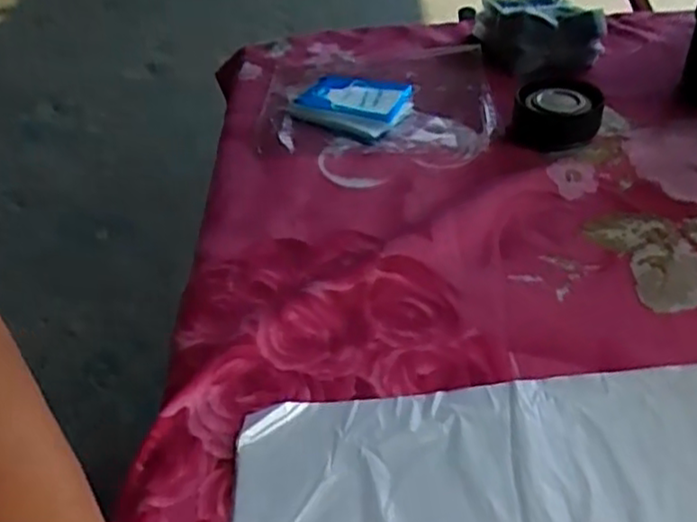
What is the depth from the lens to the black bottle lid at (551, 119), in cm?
56.3
